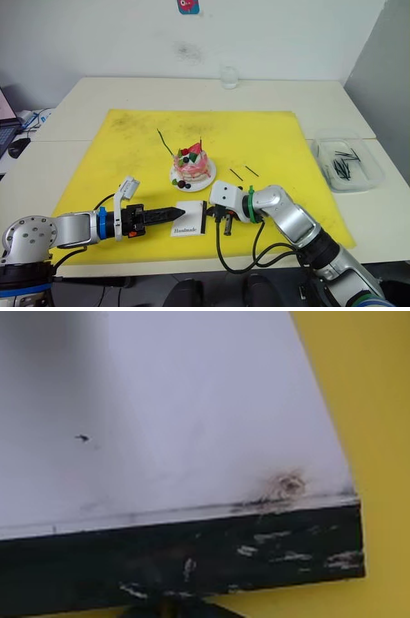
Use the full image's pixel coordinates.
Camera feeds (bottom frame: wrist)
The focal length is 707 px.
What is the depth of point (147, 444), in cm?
10.4
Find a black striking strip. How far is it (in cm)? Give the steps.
Position in the image: (55, 582)
Endpoints: (59, 534), (68, 612)
Size in pixels = sqrt((68 - 59)**2 + (612 - 534)**2) = 79 px
Real size ~ 1.1 cm
Distance = focal length * real size / size in pixels = 707 * 1.1 / 79 = 9.8 cm
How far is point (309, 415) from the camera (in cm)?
10.8
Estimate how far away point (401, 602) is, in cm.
10.6
